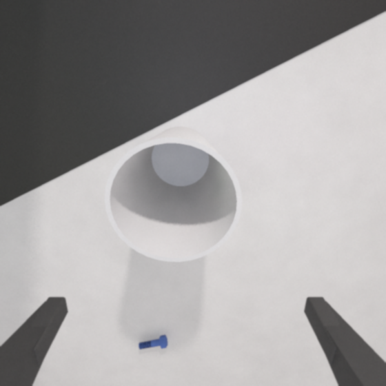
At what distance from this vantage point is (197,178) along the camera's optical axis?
26.3 cm

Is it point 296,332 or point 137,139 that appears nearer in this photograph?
point 137,139

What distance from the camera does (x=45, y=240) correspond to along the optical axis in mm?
296

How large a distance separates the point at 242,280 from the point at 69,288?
0.188 metres

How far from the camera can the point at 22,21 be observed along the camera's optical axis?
0.717 feet

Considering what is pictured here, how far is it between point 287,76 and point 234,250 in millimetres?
169

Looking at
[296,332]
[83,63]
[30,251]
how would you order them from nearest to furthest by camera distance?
1. [83,63]
2. [30,251]
3. [296,332]

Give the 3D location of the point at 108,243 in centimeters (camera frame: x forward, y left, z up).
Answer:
(29.6, 8.6, -5.1)

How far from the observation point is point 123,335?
34.8 cm

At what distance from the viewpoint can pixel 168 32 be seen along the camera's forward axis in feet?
0.725

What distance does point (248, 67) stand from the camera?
0.756 ft

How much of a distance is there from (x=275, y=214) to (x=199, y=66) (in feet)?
0.498

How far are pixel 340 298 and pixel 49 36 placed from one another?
37.4 centimetres

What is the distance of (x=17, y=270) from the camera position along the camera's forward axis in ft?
1.018

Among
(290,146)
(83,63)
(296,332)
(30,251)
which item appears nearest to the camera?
(83,63)

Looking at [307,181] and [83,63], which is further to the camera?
[307,181]

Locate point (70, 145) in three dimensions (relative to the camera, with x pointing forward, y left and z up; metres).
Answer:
(0.256, 0.107, 0.042)

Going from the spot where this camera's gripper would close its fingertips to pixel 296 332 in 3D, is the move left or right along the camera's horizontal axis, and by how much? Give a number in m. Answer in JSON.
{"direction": "right", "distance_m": 0.124}

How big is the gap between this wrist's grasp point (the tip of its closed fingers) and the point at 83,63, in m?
0.206

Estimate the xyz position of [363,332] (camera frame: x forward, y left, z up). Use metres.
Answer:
(0.344, -0.201, -0.164)

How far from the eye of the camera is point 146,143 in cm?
15.7

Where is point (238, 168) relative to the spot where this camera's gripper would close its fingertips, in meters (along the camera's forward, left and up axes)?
(0.158, -0.043, 0.062)

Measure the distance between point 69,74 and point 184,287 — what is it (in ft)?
0.763

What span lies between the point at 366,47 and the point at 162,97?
0.534 feet

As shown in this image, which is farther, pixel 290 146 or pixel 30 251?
pixel 30 251

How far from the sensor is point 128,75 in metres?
0.233
